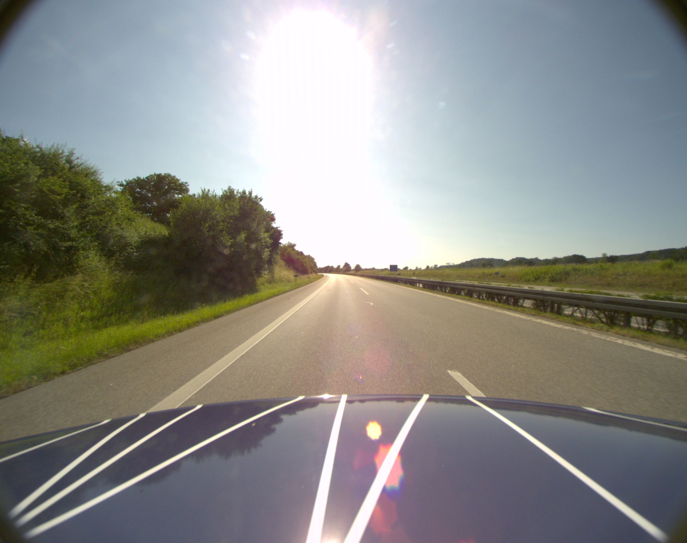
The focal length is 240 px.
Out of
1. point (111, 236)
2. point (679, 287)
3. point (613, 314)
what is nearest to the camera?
point (613, 314)

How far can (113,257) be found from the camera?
12.1 m

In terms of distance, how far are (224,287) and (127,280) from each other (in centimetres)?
781

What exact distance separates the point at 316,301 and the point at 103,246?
1017 centimetres

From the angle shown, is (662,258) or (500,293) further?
(662,258)

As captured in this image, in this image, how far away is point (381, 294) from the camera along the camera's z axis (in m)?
15.9

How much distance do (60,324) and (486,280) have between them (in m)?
36.7

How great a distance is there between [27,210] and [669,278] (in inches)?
1408

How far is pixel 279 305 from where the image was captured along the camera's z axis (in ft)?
41.1

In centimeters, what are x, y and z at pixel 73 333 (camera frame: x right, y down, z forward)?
(-808, 176, 717)

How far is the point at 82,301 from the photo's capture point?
28.1 ft

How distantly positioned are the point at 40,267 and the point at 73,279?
0.90 m

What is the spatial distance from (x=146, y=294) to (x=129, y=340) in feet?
23.4

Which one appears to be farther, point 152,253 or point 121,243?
point 152,253

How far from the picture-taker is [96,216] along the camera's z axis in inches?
434

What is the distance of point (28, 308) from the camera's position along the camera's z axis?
22.8 feet

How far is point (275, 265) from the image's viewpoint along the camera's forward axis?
40.5 metres

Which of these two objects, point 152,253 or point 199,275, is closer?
point 152,253

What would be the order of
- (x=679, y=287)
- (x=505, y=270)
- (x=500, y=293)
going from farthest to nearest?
1. (x=505, y=270)
2. (x=679, y=287)
3. (x=500, y=293)

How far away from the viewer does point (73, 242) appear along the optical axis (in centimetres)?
912

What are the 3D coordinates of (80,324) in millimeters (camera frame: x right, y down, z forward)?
(-8498, 1632, 7770)

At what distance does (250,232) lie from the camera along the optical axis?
19.7m

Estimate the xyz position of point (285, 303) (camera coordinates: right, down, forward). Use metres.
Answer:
(-3.20, 1.59, 13.02)
